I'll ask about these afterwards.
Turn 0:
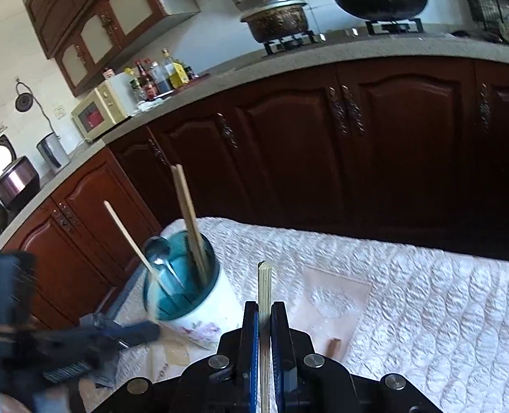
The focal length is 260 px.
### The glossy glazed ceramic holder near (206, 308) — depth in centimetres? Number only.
28.1

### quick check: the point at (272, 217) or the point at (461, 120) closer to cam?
point at (461, 120)

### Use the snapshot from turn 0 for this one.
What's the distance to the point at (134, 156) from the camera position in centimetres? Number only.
121.1

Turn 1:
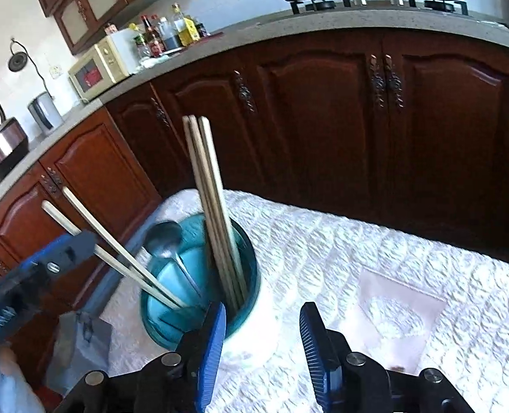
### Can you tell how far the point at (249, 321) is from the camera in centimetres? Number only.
18.2

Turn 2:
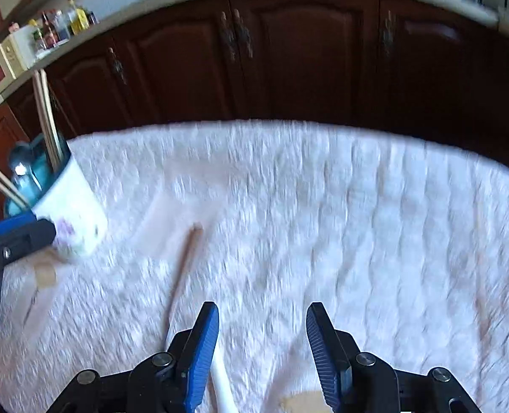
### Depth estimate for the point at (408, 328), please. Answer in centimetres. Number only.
17.5

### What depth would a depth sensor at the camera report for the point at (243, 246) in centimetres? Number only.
25.8

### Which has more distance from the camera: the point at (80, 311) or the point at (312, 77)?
point at (312, 77)

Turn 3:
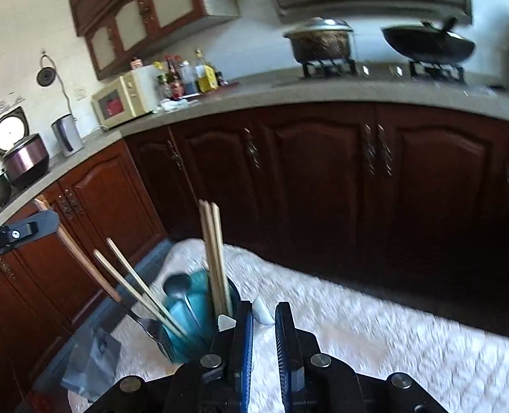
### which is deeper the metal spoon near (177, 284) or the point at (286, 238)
point at (286, 238)

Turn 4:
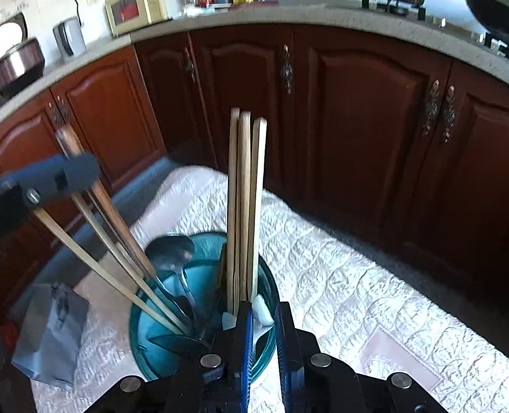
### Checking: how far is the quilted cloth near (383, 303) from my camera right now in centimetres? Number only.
22.8

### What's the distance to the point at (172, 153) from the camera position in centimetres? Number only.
136.9

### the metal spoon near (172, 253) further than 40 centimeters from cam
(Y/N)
N.

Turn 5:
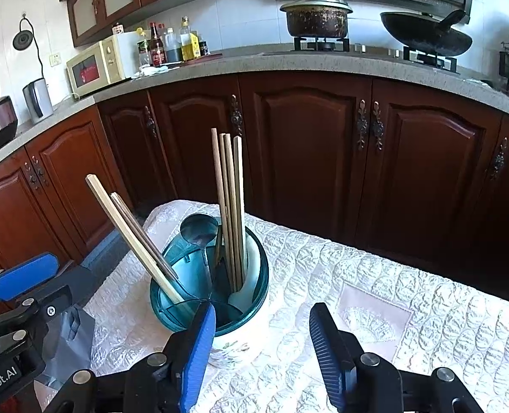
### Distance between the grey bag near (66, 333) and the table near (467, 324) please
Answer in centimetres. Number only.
52.9

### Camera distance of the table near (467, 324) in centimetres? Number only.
22.1

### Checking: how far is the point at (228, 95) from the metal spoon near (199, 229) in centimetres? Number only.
66.0

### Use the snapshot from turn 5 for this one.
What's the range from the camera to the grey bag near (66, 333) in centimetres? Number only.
25.0

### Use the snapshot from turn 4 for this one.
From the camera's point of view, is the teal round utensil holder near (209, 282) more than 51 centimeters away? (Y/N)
N.

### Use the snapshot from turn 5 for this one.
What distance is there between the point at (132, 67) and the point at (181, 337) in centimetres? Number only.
149.0

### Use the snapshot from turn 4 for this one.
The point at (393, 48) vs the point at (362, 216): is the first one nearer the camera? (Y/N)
Y.

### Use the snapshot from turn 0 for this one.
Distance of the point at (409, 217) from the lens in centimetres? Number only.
81.0

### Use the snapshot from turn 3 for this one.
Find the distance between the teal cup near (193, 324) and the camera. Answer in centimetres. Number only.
32.4

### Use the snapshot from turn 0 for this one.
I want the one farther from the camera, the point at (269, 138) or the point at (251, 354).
point at (269, 138)

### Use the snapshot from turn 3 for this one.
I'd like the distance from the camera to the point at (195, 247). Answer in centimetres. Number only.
53.2

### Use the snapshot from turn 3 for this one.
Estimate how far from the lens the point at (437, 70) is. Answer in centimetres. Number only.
63.5

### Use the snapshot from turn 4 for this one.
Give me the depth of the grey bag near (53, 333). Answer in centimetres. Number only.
22.2

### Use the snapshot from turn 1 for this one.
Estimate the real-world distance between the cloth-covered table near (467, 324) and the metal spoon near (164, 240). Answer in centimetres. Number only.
32.0

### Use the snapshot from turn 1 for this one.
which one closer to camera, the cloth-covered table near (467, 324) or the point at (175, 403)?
point at (175, 403)

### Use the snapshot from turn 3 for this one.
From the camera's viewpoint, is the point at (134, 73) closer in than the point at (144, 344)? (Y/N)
N.

